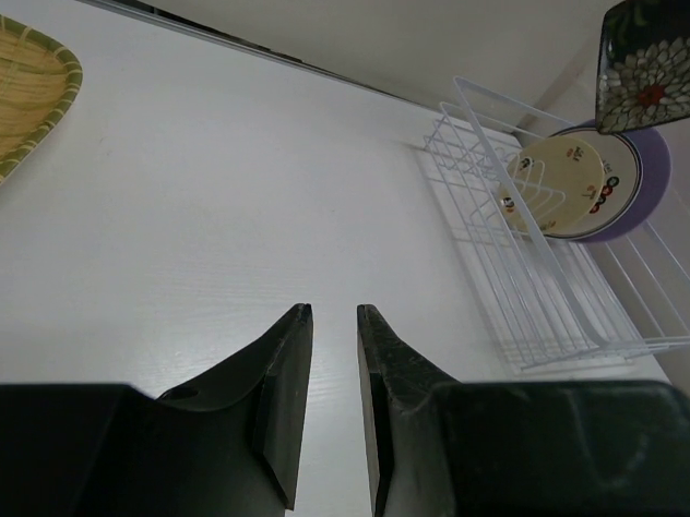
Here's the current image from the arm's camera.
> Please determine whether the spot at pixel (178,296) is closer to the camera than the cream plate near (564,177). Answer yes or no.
yes
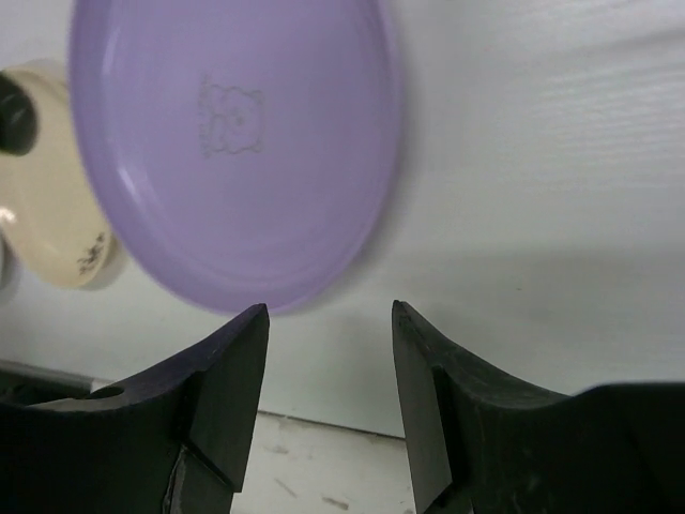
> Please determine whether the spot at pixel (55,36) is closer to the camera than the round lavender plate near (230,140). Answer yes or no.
no
